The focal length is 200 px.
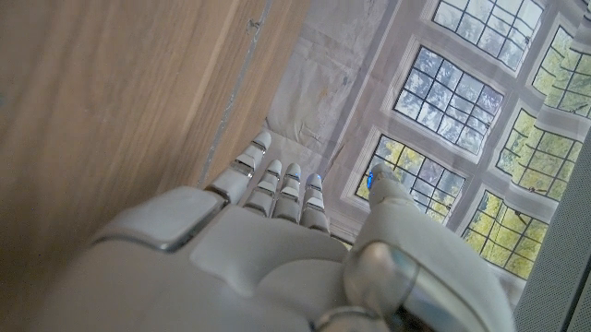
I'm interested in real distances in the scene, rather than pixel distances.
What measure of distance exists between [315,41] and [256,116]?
0.870 feet

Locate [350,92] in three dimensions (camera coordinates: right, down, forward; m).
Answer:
(0.132, -0.192, 0.530)

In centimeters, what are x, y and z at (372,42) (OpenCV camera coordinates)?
(18.8, -30.9, 52.7)

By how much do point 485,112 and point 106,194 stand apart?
77.3cm

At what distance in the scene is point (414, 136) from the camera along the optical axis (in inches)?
21.23

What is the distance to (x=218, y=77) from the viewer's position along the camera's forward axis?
0.717ft

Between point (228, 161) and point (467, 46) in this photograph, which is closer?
point (228, 161)

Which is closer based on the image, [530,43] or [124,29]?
[124,29]

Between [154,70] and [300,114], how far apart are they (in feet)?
1.373

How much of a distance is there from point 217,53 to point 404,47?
1.690 ft

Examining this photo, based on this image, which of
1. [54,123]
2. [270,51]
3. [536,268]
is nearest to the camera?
[54,123]

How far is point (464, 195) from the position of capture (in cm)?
56.7

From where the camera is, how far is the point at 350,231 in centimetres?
54.7

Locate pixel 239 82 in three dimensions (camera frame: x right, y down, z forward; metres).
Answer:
(-0.081, -0.113, 0.278)

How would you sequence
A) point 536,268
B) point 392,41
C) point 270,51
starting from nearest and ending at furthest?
point 270,51
point 392,41
point 536,268

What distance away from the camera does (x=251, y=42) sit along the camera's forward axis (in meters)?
0.267

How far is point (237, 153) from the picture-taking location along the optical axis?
0.403 meters

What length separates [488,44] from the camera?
1.770 feet

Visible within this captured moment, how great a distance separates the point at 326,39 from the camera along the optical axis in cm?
53.1

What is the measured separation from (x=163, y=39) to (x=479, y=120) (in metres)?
0.714

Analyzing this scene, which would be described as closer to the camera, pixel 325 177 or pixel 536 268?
pixel 325 177

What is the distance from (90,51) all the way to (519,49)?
0.859 meters

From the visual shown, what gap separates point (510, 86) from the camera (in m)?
0.556
